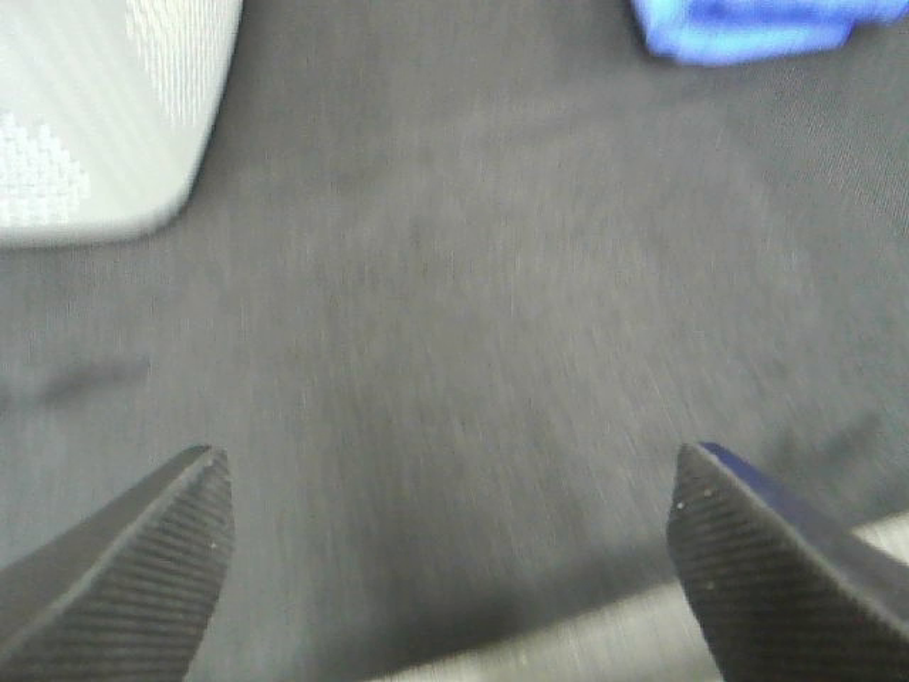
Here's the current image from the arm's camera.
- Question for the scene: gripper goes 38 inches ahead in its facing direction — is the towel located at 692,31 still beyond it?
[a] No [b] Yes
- a
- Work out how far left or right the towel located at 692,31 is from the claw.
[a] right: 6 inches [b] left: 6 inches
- a
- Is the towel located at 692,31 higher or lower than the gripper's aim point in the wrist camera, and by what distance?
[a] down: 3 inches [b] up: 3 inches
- b
